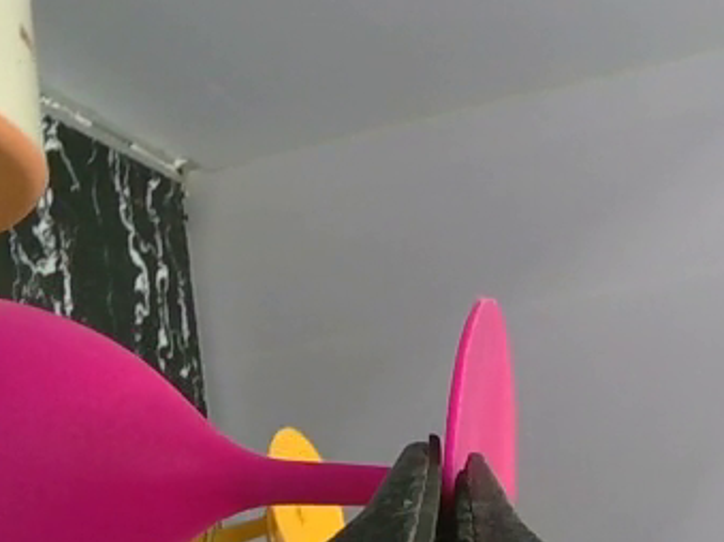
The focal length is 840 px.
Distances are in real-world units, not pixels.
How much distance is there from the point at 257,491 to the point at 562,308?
74.3cm

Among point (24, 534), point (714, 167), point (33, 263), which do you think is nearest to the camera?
point (24, 534)

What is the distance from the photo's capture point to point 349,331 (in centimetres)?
96.2

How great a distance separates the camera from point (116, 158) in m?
0.91

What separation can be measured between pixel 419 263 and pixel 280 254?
175 millimetres

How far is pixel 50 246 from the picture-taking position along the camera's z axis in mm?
773

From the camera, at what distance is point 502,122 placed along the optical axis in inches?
37.59

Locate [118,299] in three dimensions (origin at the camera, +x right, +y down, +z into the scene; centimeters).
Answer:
(-23.5, 3.0, 84.6)

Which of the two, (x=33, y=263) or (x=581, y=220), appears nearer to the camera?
(x=33, y=263)

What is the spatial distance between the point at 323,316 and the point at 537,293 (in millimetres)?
250

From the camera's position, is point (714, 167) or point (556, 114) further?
point (556, 114)

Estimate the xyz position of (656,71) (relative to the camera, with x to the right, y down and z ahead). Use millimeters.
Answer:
(320, -217, 895)

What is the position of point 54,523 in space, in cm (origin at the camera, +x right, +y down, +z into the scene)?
(-5.8, 4.8, 16.1)

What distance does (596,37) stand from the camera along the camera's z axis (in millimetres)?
847

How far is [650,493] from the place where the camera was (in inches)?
31.40

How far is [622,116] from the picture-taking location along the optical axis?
35.39 inches

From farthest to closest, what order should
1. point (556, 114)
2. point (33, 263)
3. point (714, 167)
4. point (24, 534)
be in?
point (556, 114) → point (714, 167) → point (33, 263) → point (24, 534)

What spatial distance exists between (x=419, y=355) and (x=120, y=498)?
0.77 m

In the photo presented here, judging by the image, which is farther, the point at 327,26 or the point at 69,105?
the point at 69,105

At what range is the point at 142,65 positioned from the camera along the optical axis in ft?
2.69

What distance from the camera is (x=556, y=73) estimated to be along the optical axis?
2.984 feet

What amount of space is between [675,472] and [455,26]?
0.49 metres

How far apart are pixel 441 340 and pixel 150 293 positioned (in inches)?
12.24
